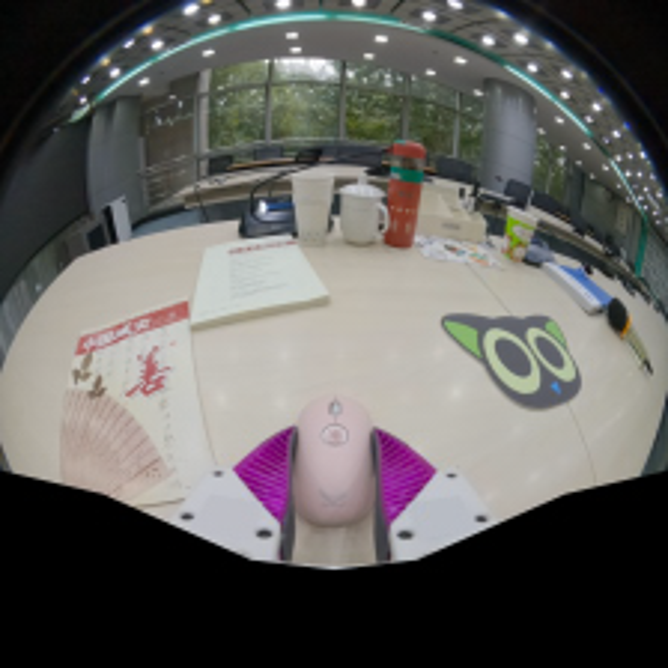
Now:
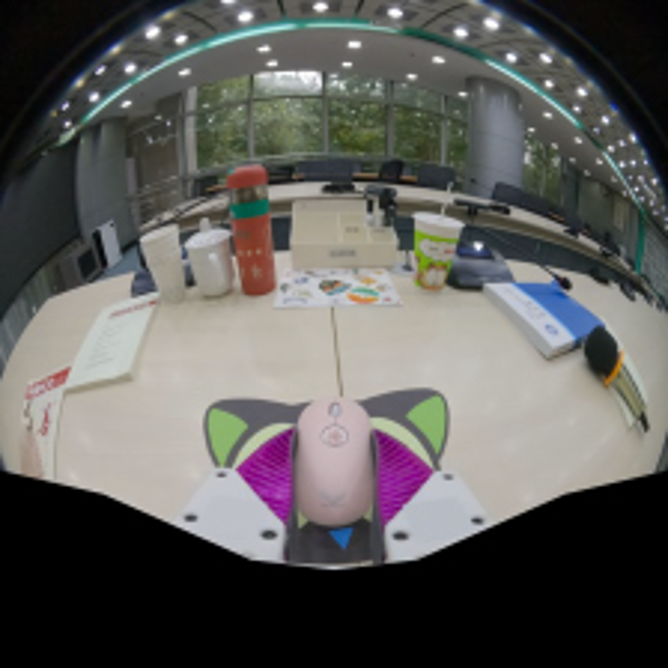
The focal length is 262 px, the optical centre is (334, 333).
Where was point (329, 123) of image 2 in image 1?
[344, 111]
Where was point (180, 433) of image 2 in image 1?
[429, 341]
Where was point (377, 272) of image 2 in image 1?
[474, 244]
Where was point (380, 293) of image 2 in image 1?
[488, 259]
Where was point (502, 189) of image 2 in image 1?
[514, 186]
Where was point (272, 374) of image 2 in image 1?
[464, 300]
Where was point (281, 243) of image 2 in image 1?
hidden
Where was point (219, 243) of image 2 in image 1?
[381, 197]
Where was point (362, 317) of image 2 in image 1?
[488, 272]
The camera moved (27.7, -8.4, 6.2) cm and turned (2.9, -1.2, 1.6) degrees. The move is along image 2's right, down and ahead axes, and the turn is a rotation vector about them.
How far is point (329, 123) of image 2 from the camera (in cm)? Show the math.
Same point in image 1: (344, 111)
Lens distortion: too large to triangulate
Depth by eye ≈ 368.3 cm
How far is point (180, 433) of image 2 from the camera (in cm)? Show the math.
Same point in image 1: (429, 341)
Lens distortion: too large to triangulate
Depth by eye ≈ 22.2 cm
